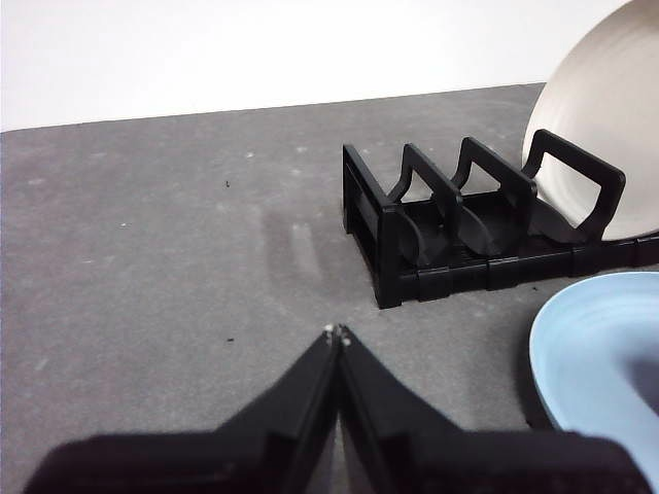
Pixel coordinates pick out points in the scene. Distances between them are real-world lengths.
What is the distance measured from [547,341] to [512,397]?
41 mm

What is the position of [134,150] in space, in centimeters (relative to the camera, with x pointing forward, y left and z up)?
(59.8, 25.8, 12.4)

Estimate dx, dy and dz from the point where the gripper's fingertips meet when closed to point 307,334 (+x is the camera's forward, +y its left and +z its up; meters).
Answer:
(0.172, 0.020, -0.030)

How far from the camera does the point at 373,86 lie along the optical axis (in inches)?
31.09

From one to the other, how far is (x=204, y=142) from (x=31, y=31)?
0.971 ft

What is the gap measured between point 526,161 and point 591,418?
25.2 centimetres

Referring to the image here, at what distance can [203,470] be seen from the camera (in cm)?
5.2

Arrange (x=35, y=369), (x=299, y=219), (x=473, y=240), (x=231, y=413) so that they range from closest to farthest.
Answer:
1. (x=231, y=413)
2. (x=35, y=369)
3. (x=473, y=240)
4. (x=299, y=219)

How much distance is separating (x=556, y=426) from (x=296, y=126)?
0.541m

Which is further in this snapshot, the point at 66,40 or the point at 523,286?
the point at 66,40

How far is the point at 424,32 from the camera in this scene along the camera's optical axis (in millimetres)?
765

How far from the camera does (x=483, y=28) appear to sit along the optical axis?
2.572 feet

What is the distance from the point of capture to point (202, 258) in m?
0.383

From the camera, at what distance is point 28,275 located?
36.9 cm

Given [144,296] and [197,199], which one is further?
[197,199]

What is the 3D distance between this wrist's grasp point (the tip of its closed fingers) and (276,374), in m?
0.157

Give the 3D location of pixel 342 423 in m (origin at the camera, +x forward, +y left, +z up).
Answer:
(0.113, -0.001, -0.043)

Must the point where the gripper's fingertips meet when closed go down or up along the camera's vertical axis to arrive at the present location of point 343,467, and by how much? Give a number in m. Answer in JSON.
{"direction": "down", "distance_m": 0.081}

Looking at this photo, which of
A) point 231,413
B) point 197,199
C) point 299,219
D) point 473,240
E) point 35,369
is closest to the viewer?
point 231,413

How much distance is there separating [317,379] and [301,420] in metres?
0.016

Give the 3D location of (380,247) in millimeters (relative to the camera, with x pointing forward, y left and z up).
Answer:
(306, -28, 0)

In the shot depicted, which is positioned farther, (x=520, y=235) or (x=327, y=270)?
(x=327, y=270)

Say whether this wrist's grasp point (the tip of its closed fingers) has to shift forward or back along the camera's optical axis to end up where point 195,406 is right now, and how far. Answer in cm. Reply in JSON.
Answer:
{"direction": "forward", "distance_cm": 12.7}

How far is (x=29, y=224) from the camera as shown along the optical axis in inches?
17.25

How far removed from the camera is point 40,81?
2.217ft

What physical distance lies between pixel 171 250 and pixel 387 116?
0.423 meters

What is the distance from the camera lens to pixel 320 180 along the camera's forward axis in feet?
1.684
